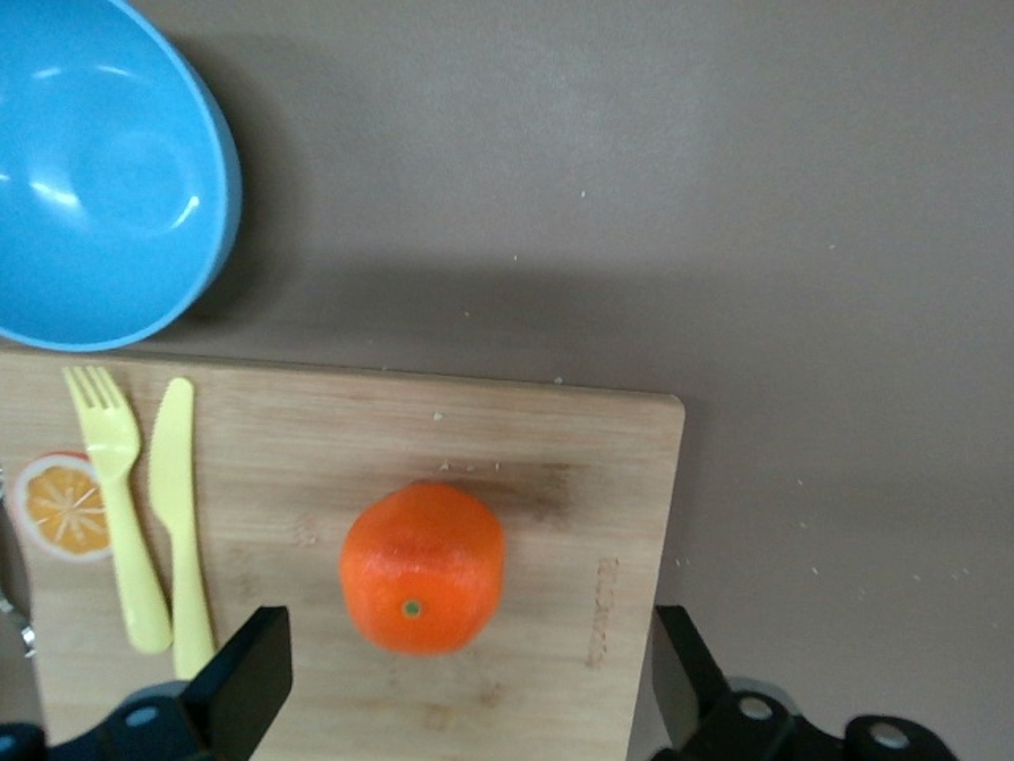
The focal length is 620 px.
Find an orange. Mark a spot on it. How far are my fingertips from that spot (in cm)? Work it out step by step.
Where the fingertips would meet: at (473, 619), depth ~ 16.4 cm
Orange: at (420, 563), depth ~ 24.9 cm
Forward = object depth - fingertip depth = 24.9 - 16.4 = 8.5 cm
Right of the fingertips ~ -2.7 cm
Down from the fingertips ~ 0.9 cm
Total distance = sqrt(forward**2 + right**2 + down**2) = sqrt(8.5**2 + (-2.7)**2 + 0.9**2) = 9.0 cm
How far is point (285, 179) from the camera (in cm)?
26.8
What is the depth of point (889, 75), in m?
0.26
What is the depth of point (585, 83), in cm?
25.7
